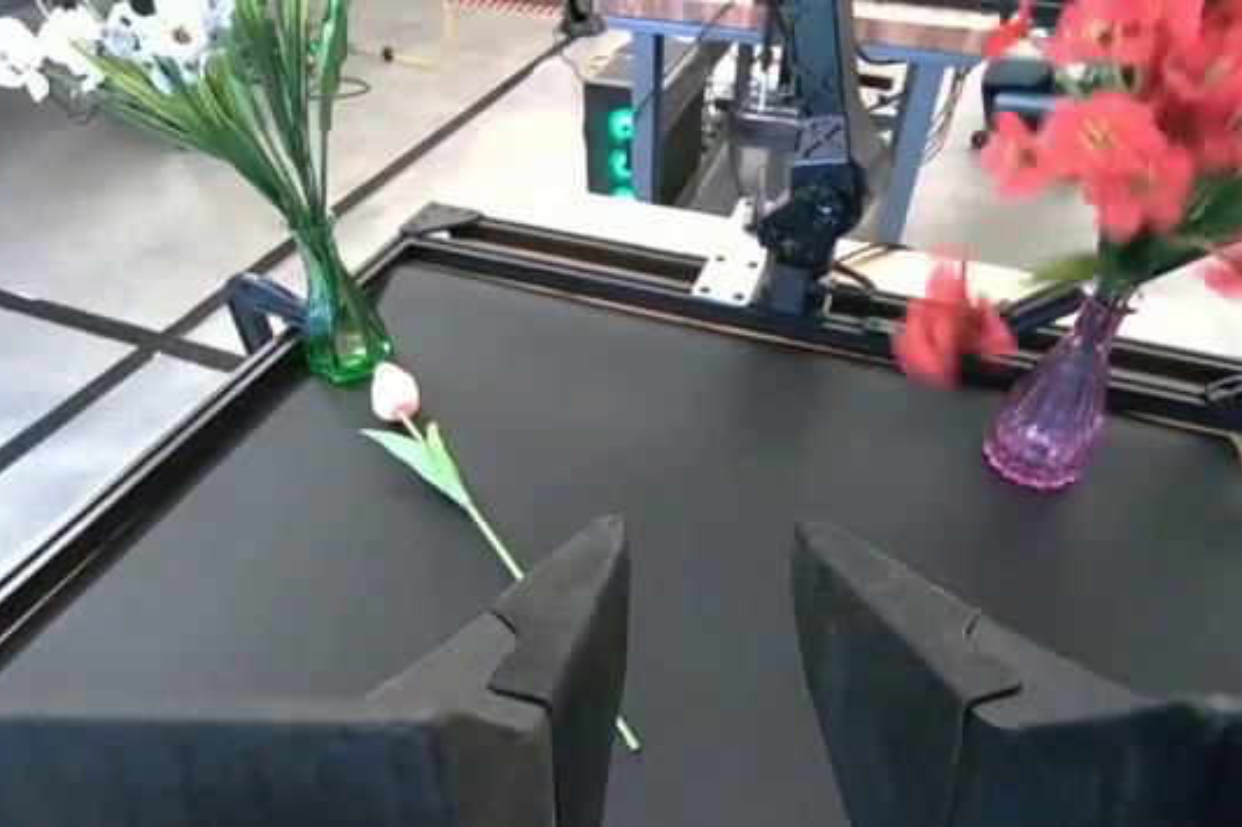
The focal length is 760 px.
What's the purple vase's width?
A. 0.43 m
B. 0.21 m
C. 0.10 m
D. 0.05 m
D
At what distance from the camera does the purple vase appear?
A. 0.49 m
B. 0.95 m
A
